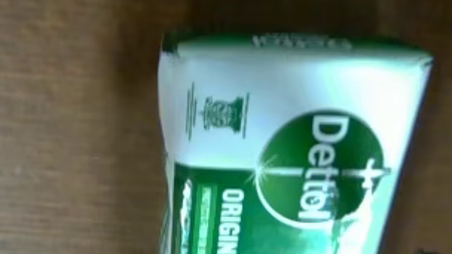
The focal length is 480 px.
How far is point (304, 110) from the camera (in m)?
0.098
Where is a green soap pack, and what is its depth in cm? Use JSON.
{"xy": [290, 104], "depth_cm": 9.7}
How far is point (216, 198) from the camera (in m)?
0.104
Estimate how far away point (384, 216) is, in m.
0.110
